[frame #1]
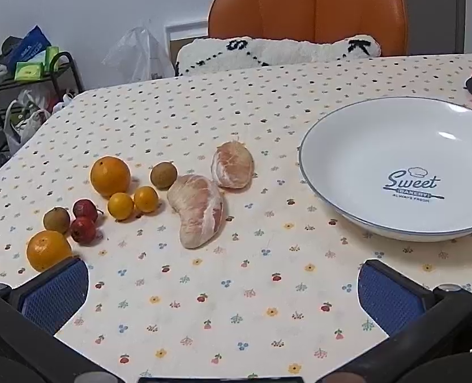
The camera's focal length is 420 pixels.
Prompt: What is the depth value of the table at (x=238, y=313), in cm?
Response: 28.7 cm

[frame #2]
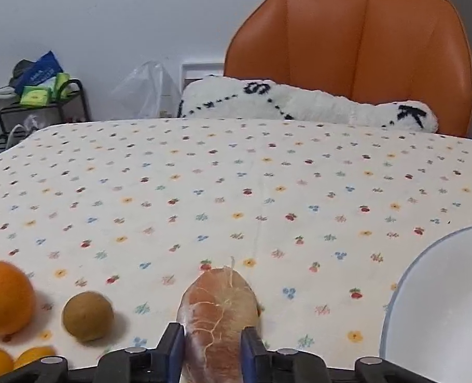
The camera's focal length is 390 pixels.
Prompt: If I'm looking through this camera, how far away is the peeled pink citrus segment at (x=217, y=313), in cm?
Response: 13.9 cm

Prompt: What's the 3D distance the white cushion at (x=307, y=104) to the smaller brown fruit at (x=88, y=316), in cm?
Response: 54.6 cm

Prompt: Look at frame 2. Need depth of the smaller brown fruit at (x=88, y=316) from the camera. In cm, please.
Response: 17.2 cm

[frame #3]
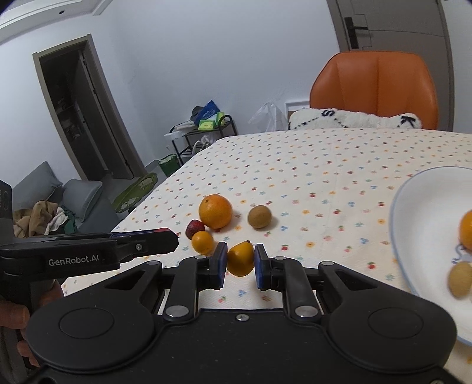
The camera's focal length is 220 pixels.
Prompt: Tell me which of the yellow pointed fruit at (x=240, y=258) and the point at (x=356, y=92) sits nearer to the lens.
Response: The yellow pointed fruit at (x=240, y=258)

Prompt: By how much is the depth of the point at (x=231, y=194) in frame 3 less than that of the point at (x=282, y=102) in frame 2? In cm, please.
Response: 33.1 cm

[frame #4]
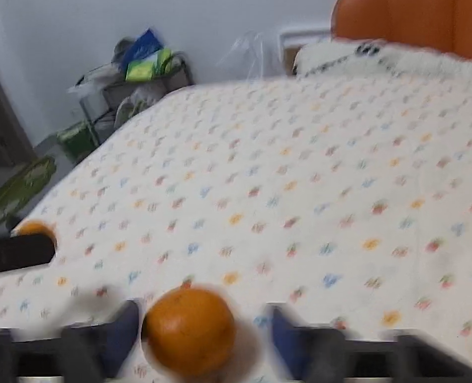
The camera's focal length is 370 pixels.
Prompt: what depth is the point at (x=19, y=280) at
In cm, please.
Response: 24.1 cm

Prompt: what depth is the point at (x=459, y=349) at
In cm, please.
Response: 13.3 cm

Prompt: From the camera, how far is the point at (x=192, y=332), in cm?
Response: 12.1 cm

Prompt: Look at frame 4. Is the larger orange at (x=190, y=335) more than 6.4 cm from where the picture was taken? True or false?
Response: True

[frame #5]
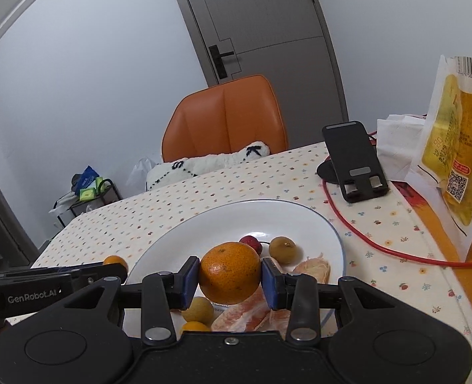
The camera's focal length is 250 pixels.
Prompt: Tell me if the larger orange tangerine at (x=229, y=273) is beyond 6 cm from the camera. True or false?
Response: True

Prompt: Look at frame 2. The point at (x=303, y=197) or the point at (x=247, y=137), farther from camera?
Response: The point at (x=247, y=137)

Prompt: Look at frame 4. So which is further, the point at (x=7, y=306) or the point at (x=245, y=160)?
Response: The point at (x=245, y=160)

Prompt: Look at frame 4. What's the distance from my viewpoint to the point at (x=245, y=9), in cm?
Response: 155.4 cm

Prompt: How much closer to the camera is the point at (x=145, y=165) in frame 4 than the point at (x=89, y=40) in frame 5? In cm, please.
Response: 100.3 cm

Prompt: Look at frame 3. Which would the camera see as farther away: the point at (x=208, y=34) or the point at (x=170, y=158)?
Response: The point at (x=170, y=158)

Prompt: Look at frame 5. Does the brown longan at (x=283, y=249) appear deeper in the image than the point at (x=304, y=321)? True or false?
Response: True

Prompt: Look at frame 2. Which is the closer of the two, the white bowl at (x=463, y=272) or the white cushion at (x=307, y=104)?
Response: The white bowl

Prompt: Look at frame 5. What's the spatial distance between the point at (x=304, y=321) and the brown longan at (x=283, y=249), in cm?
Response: 15.9 cm

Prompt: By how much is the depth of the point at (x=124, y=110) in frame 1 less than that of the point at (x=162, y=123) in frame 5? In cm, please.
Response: 107.7 cm

